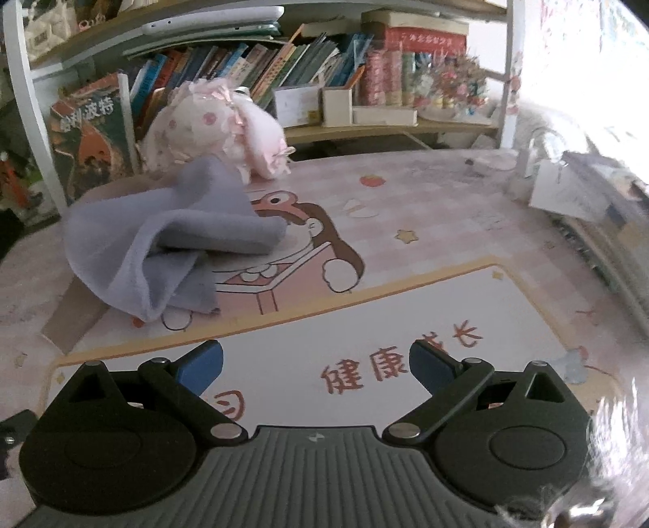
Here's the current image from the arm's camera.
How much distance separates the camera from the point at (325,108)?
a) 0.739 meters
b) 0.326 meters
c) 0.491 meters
c) 0.491 meters
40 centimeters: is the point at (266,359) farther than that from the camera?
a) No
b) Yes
a) No
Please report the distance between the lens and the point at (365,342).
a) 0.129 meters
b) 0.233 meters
b) 0.233 meters
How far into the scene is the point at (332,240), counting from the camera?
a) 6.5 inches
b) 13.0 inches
b) 13.0 inches
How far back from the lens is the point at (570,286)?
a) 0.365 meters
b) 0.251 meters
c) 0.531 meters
b) 0.251 meters
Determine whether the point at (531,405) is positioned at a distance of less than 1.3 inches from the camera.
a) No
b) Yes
a) No
